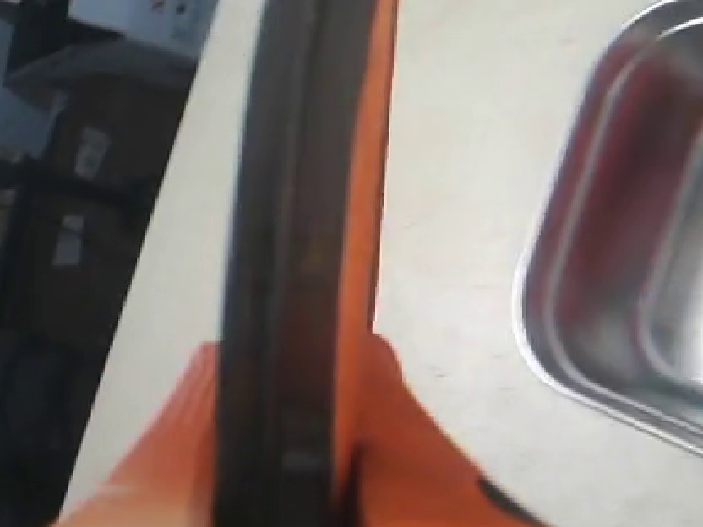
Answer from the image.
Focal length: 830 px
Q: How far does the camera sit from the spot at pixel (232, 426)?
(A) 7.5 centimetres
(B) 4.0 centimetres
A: (A) 7.5 centimetres
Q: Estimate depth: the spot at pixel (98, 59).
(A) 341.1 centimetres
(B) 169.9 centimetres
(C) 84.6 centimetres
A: (B) 169.9 centimetres
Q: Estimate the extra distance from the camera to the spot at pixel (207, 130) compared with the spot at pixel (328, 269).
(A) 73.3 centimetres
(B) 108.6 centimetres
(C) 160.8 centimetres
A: (A) 73.3 centimetres
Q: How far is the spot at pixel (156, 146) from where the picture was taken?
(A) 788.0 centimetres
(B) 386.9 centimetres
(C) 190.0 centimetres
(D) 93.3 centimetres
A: (C) 190.0 centimetres
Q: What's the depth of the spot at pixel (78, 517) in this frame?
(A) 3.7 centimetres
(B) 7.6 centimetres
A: (B) 7.6 centimetres
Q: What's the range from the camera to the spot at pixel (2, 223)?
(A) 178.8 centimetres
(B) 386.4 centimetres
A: (A) 178.8 centimetres
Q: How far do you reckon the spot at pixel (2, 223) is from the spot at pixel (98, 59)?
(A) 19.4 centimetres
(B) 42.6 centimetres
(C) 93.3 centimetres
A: (B) 42.6 centimetres
